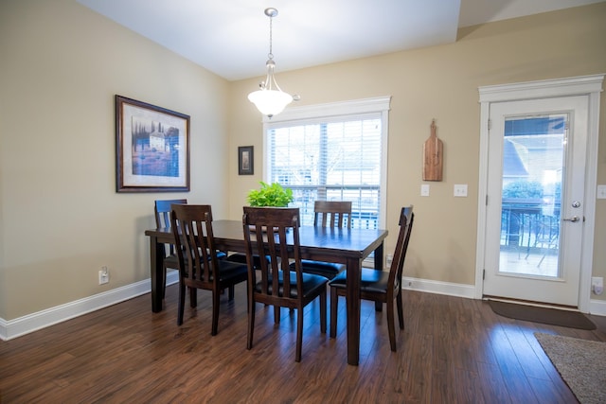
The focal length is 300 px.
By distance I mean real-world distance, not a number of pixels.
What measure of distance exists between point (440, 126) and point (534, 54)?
102 cm

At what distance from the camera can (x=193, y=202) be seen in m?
3.87

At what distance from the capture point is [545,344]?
218cm

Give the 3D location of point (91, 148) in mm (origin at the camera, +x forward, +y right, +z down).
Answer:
(2691, -1904, -486)

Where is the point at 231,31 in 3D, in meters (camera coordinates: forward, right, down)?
(3.02, -0.72, -1.72)

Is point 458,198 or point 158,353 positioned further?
point 458,198

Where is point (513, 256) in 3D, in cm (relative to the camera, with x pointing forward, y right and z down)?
(304, 214, 56)

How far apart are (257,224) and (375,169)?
6.91 feet

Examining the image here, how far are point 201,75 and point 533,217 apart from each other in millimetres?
4139

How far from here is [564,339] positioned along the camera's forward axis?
2.26 m

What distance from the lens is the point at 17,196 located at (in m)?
2.23

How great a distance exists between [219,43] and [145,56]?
0.78 meters

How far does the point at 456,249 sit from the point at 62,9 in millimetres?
4267

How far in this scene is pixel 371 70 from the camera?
355 cm

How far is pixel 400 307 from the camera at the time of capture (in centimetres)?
240

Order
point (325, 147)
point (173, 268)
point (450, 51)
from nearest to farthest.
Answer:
point (173, 268), point (450, 51), point (325, 147)

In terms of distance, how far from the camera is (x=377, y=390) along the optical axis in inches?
66.6

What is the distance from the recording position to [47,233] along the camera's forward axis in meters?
2.41

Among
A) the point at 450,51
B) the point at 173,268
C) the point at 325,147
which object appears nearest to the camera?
the point at 173,268

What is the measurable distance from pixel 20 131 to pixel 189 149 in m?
1.67

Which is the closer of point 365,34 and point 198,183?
point 365,34

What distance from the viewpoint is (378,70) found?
11.5 feet

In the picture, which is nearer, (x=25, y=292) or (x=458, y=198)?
(x=25, y=292)
